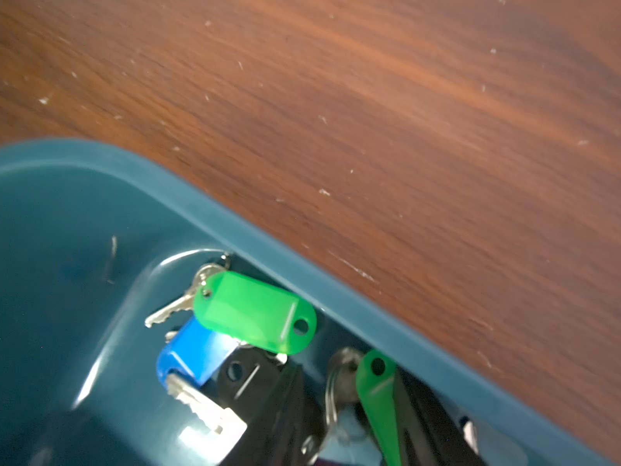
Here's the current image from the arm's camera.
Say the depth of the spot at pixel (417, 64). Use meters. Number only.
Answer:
0.126
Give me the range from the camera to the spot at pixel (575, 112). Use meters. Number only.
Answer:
0.112
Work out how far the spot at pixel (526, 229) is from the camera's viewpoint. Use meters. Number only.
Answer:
0.108
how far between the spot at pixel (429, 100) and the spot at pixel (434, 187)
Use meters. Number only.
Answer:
0.041
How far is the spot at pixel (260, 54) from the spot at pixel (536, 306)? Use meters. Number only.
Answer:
0.172
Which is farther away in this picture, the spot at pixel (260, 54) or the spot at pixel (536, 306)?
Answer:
spot at pixel (260, 54)
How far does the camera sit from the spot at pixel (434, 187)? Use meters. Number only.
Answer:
0.117
